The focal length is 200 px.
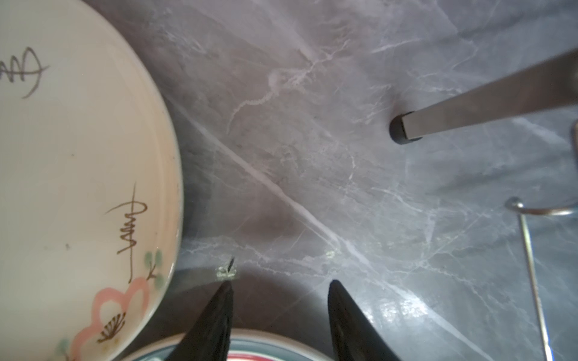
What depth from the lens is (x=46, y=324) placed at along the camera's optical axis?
0.382 ft

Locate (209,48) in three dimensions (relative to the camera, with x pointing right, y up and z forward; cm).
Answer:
(-4.2, 6.9, 11.6)

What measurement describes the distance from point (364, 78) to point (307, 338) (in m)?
0.15

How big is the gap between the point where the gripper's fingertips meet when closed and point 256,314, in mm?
45

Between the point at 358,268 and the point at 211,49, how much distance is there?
14.9cm

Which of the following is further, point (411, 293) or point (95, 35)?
point (411, 293)

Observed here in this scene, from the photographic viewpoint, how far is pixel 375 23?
0.380 ft

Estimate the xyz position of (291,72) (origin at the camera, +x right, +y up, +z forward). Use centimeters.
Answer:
(0.6, 5.7, 11.7)

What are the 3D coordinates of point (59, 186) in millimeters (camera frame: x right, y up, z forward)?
(-125, -5, 114)

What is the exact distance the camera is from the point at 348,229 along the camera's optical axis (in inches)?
4.84

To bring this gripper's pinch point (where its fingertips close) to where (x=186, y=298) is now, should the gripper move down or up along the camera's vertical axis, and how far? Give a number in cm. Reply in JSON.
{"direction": "down", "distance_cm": 1.9}

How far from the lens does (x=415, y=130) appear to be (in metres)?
0.10

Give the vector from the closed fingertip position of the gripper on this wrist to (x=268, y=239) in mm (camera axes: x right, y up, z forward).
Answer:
(-8, 15, 29)

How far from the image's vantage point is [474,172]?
0.12 meters

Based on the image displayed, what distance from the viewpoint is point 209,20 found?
0.12 m

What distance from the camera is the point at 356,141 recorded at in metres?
0.12

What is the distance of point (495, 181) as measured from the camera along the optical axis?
12.2 cm

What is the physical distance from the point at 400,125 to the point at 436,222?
0.06 meters

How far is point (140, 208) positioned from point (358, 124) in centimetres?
13.1

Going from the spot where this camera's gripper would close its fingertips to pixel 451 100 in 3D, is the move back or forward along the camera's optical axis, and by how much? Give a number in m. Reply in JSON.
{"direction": "back", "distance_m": 0.019}

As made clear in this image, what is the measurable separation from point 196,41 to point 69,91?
0.07 m

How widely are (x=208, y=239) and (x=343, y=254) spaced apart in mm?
83

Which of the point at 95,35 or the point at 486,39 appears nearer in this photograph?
the point at 95,35

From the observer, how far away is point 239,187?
0.12 metres
